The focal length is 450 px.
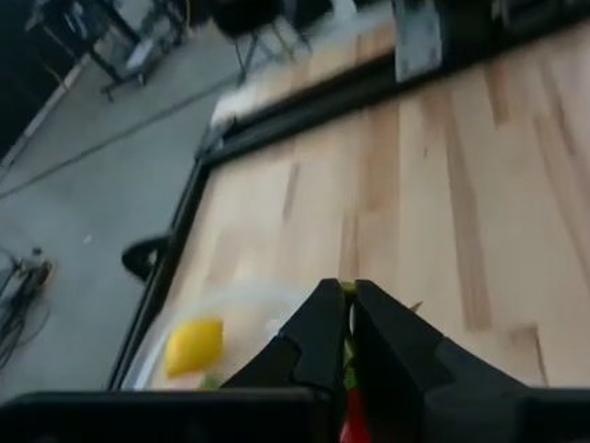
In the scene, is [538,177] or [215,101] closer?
[538,177]

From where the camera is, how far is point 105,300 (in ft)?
7.219

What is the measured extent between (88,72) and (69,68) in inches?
8.40

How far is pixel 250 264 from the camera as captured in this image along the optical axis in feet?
1.464

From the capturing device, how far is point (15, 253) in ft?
10.529

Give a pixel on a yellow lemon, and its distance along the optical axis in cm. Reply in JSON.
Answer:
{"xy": [192, 347], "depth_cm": 36.8}

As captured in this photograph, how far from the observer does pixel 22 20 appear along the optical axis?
181.72 inches

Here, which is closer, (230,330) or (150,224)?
(230,330)

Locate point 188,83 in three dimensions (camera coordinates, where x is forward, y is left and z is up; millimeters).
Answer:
(3362, 799, 1034)

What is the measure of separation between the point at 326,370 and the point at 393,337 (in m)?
0.016

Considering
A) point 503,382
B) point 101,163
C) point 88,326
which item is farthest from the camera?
point 101,163

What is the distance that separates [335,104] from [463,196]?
0.707 ft

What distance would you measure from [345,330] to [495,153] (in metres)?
0.325

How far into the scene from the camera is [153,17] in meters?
4.219

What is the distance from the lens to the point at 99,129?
12.792 ft

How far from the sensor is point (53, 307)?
8.024ft

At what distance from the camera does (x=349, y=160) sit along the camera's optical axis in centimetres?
45.7

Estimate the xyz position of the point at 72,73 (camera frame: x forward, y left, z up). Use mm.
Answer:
(5056, 2505, 1662)
